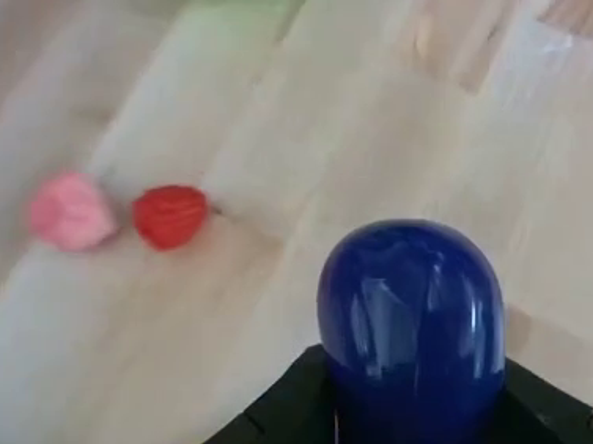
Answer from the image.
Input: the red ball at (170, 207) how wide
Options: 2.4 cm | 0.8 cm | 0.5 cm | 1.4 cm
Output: 2.4 cm
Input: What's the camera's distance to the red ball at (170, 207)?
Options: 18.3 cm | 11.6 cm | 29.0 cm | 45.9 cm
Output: 18.3 cm
